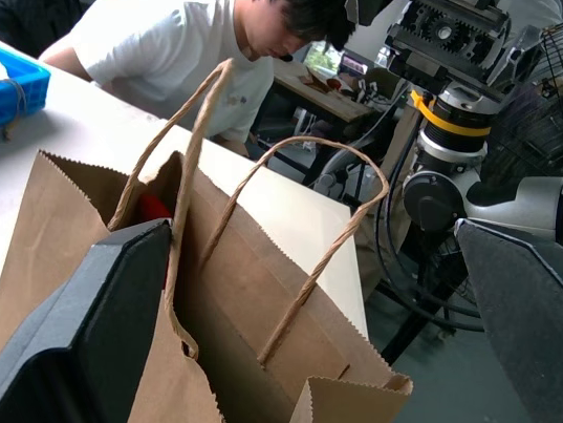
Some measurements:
i need the depth for the spot at pixel (405,73)
(a) 6.1 inches
(b) 3.1 inches
(c) 24.6 inches
(d) 12.3 inches
=> (d)
i need the depth for the spot at pixel (529,260)
(a) 1.6 inches
(b) 3.0 inches
(c) 5.6 inches
=> (b)
i need the depth for the spot at pixel (53,233)
(a) 1.8 inches
(b) 3.7 inches
(c) 7.6 inches
=> (c)
i need the depth for the spot at pixel (63,112)
(a) 39.9 inches
(b) 70.6 inches
(c) 22.6 inches
=> (c)
i need the depth for the spot at pixel (254,279)
(a) 7.6 inches
(b) 27.4 inches
(c) 11.7 inches
(d) 17.9 inches
=> (a)
i need the depth for the spot at pixel (535,156)
(a) 5.7 inches
(b) 24.1 inches
(c) 49.5 inches
(d) 11.8 inches
=> (b)
From where this photo was taken, how far away is the spot at pixel (434,207)?
(a) 9.3 inches
(b) 15.5 inches
=> (b)
What distance is there between the spot at pixel (535,156) and the spot at pixel (53,233)?
(a) 25.6 inches
(b) 12.0 inches
=> (a)
